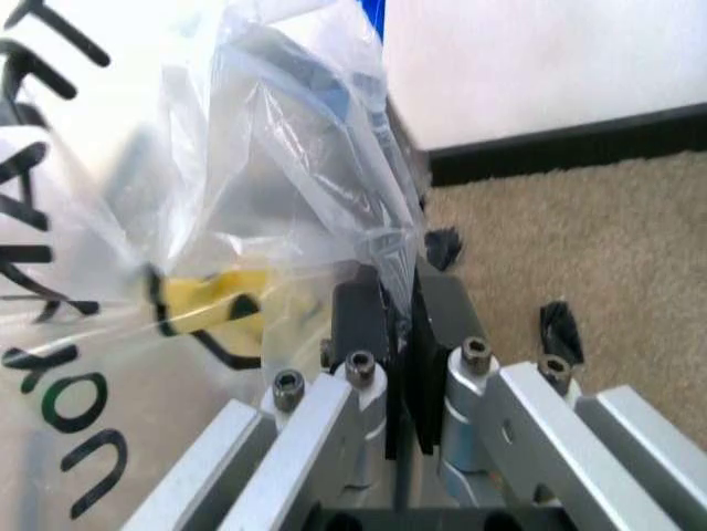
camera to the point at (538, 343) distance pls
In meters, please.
Approximately 0.389 m
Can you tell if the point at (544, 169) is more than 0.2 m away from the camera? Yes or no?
Yes
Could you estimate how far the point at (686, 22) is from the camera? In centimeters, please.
Approximately 34.1 cm
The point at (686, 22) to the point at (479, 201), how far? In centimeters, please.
Approximately 23.5 cm
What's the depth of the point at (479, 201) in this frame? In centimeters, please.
Approximately 49.7 cm
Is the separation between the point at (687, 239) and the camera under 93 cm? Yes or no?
Yes
